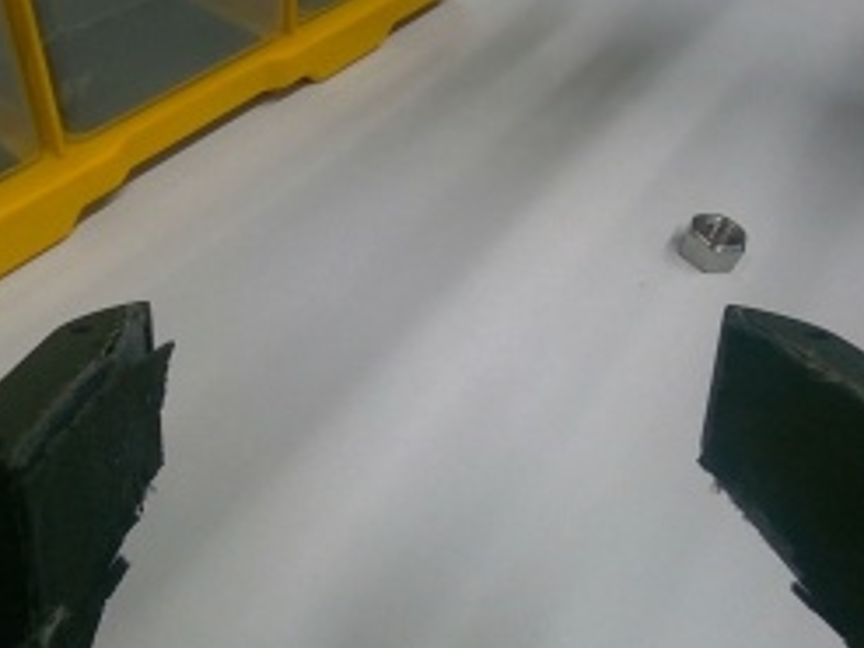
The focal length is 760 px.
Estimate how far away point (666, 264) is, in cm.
29.2
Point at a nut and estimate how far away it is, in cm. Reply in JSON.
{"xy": [711, 239], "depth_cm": 29.2}
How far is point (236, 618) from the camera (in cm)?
19.0
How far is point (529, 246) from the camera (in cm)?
29.2
